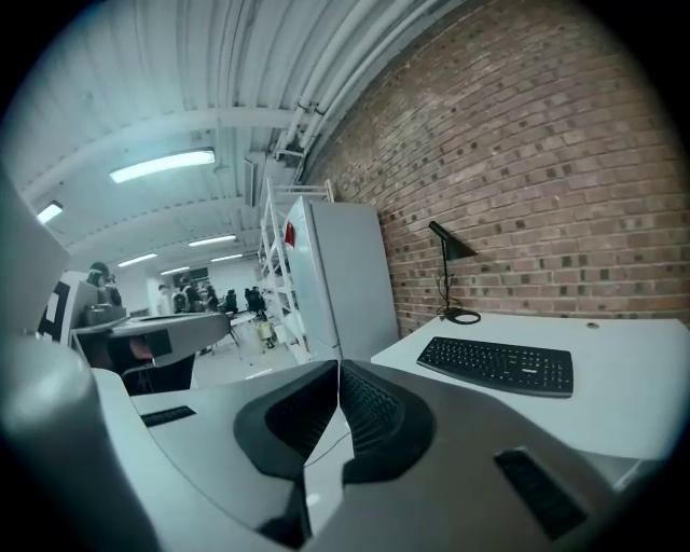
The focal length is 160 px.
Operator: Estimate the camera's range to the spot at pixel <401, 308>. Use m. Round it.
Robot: Around 1.16 meters.
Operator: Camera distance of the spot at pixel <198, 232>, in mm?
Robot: It's roughly 3257 millimeters from the lens.
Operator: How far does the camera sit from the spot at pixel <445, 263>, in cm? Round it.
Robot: Roughly 75 centimeters from the viewpoint.
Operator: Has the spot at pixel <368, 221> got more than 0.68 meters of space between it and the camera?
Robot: Yes.
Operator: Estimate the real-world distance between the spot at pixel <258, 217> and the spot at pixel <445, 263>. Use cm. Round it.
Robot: Estimated: 408 centimeters.
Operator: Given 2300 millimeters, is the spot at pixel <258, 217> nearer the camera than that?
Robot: No.
